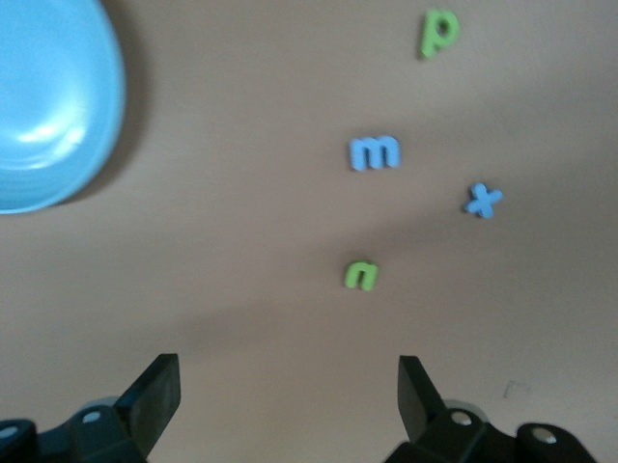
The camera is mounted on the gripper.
[request] Which vertical adjustment, up or down in the camera picture, aims the jaws straight at the blue cross-shaped foam letter at (481, 204)?
[reply] up
[request] Please report the distance between the lens and the small green letter at (440, 33). A rough figure will do. Say it as you would aloud.
[reply] eleven inches
[request] What's the approach-axis offset to the blue plate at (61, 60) from the fingertips? A rough figure will do. Say it as you would aloud.
[reply] five inches
[request] Before grasping, in my camera's picture, do I need to go up or down to point straight at the blue plate?
[reply] up
[request] Please state the horizontal and vertical adjustment that aligns the gripper's axis with the small green letter at (440, 33). A rough figure will do. Say it as you would aloud.
[reply] right by four inches, up by eight inches
